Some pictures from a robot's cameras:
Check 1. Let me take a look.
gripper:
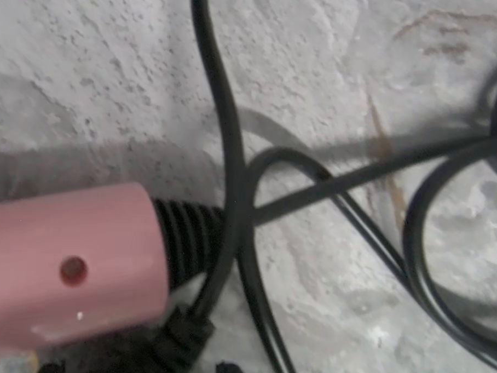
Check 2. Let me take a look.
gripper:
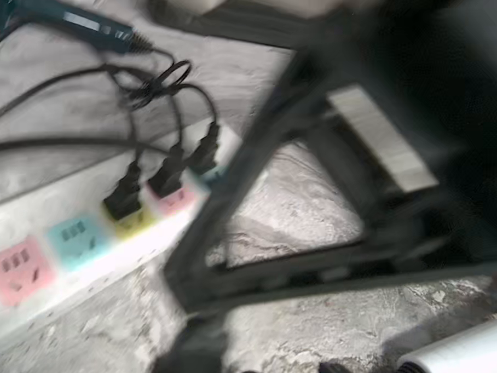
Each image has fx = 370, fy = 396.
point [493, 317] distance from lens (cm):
41
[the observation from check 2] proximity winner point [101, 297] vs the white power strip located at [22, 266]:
white power strip located at [22, 266]
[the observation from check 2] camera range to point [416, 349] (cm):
35
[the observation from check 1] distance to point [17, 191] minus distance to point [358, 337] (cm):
-4
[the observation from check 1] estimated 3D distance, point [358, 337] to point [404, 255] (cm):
3
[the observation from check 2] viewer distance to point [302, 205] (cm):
39
